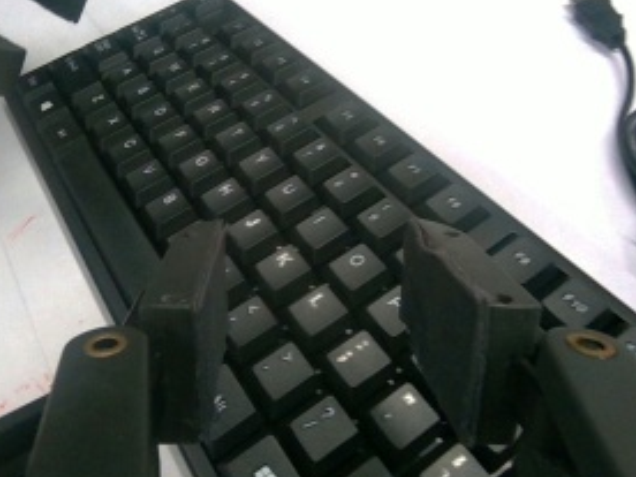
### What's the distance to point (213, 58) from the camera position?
roughly 22.6 centimetres

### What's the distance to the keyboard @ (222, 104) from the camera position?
roughly 20.7 centimetres

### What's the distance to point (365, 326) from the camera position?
roughly 15.2 centimetres

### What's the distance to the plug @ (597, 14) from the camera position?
roughly 26.0 centimetres

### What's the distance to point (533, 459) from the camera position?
roughly 7.3 centimetres

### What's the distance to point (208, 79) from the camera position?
roughly 22.3 centimetres

